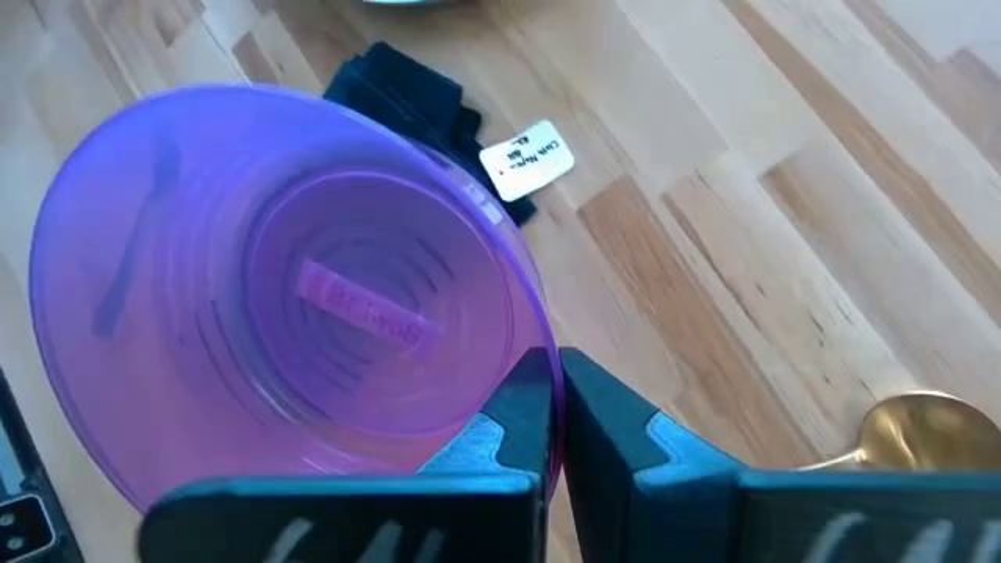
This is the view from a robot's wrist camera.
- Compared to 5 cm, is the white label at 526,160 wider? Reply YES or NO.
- NO
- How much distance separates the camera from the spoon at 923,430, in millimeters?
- approximately 253 mm
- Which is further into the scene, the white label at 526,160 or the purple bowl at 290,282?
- the white label
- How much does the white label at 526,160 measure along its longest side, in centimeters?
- approximately 4.9 cm
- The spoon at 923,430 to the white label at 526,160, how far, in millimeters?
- approximately 253 mm
